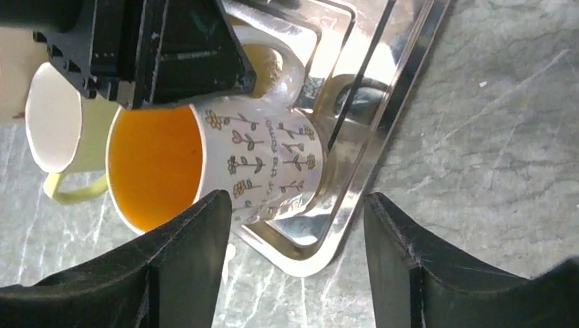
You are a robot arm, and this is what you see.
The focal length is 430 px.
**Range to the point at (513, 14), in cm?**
24.3 centimetres

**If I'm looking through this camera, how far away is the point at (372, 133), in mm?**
293 millimetres

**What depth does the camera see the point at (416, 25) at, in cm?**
27.5 centimetres

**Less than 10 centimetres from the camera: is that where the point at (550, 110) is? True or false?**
false

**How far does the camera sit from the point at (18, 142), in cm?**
60.2 centimetres

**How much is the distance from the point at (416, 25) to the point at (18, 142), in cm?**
55.9 centimetres

